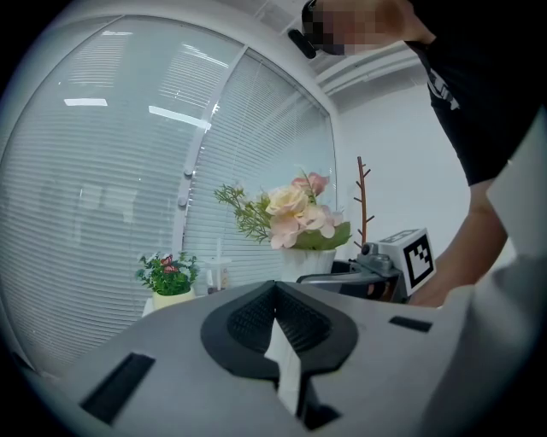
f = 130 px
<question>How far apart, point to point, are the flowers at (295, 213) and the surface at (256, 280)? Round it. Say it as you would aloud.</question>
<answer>Twenty-two inches</answer>
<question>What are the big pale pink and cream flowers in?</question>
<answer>They are in a white vase.</answer>
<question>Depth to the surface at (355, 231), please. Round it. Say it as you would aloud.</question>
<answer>Forty-four inches</answer>
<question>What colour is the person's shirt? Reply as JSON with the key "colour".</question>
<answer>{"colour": "black"}</answer>
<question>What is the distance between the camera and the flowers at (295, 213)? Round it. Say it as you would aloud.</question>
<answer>Five inches</answer>
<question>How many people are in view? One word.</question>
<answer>One</answer>
